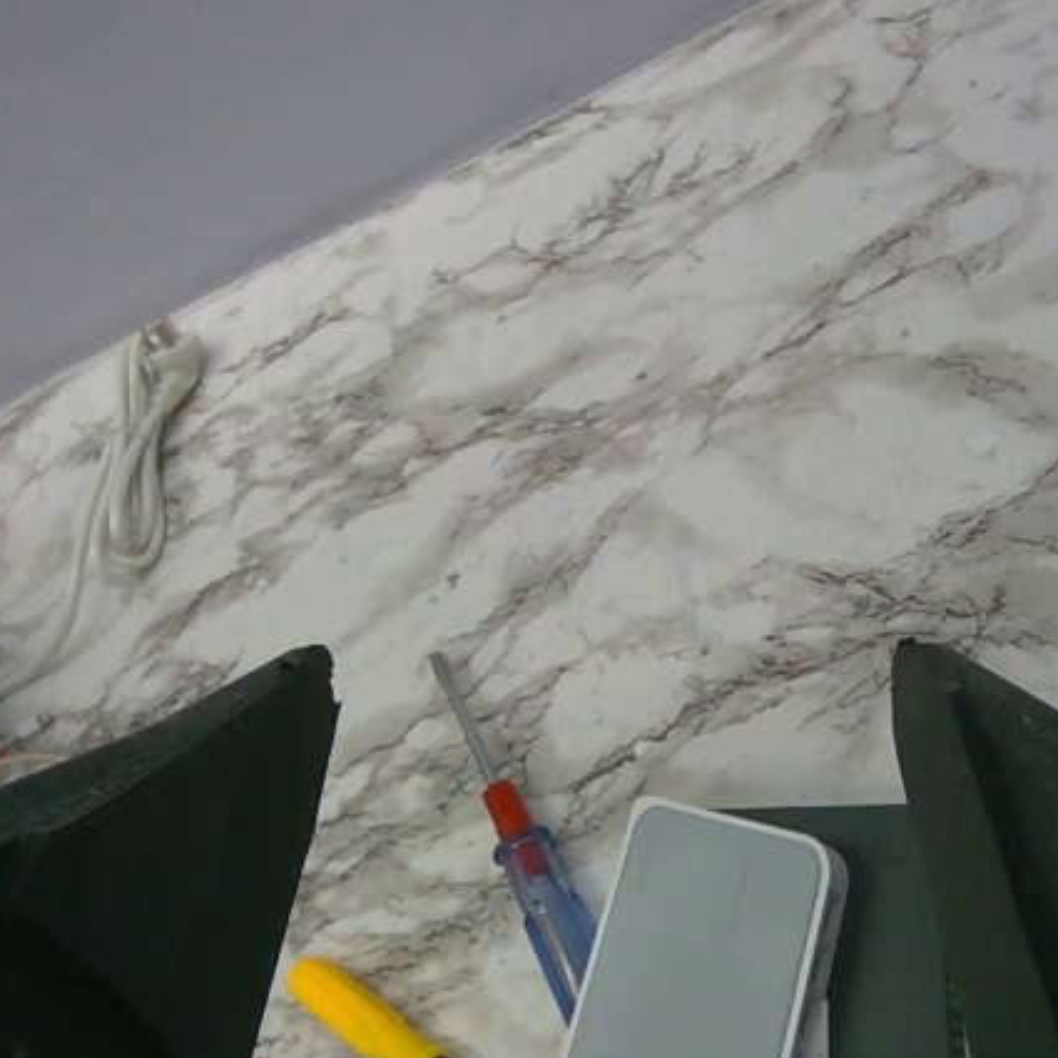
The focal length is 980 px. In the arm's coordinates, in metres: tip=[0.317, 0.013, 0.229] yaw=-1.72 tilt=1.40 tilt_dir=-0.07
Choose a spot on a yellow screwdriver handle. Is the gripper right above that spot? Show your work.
Yellow screwdriver handle: at (344, 1006)
Going straight down, the gripper lands at: (902, 880)
Gap right in the picture ~ -0.219 m
Gap up in the picture ~ -0.027 m
Picture right, in the arm's axes = (cos(yaw), sin(yaw)) = (cos(-1.72), sin(-1.72)) = (-0.149, -0.989)
Picture up, in the arm's axes = (-sin(yaw), cos(yaw)) = (0.989, -0.149)
Move = gap right * picture right + gap up * picture up = -0.219 * (-0.149, -0.989) + (-0.027) * (0.989, -0.149) = (0.006, 0.221) m
Goal = tip + move = (0.317, 0.013) + (0.006, 0.221) = (0.323, 0.234) m
Distance to move = sqrt(0.006**2 + 0.221**2) = 0.221 m
Lined up (within 0.02 m)? 0.221 >= 0.02, so no
